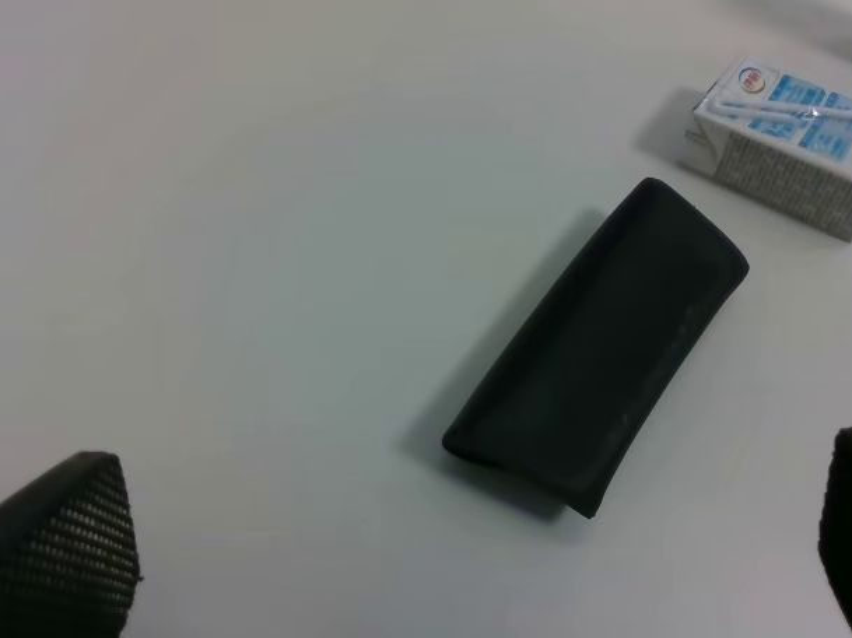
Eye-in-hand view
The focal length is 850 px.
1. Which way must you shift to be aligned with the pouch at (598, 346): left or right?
Right.
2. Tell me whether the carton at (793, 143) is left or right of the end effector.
Right.
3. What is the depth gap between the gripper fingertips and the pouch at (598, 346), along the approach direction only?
0.246 m.
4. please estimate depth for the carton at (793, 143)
0.453 m.
